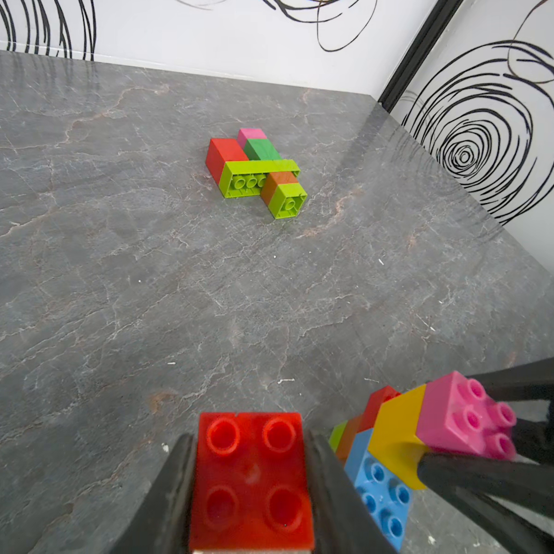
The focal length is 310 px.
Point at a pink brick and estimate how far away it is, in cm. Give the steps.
Position in the image: (464, 424)
Edges: (464, 453), (474, 379)
Size in pixels = √((474 − 464)² + (453 − 379)²) = 75 px
Real size ≈ 3.4 cm
Distance from the camera = focal length × real size ÷ size in pixels = 310 × 3.4 ÷ 75 = 14.1 cm
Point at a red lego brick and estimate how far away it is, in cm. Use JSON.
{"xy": [252, 506], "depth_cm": 8.1}
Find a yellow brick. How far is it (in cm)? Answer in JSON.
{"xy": [396, 447], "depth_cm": 15.9}
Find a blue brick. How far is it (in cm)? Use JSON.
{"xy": [384, 493], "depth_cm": 16.7}
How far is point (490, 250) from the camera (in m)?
0.483
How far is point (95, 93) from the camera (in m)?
0.379
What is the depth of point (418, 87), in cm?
68.0
